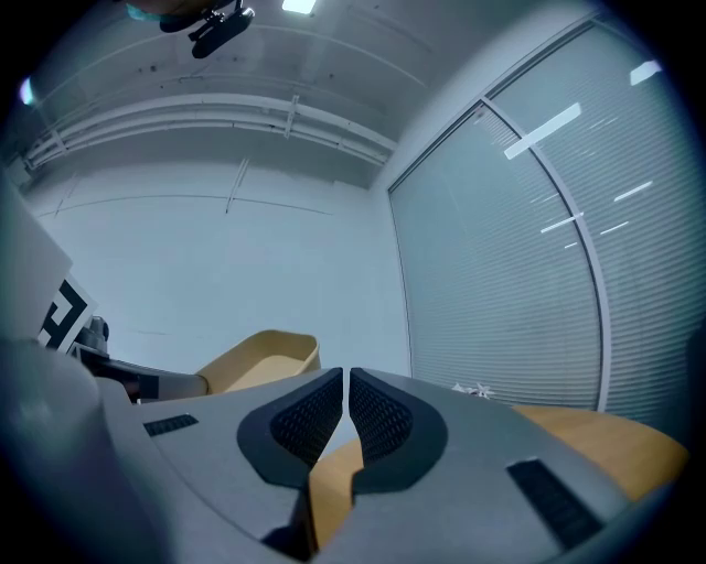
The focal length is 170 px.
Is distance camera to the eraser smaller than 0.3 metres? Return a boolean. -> This image doesn't seem to have an eraser in it.
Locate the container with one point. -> (259, 358)
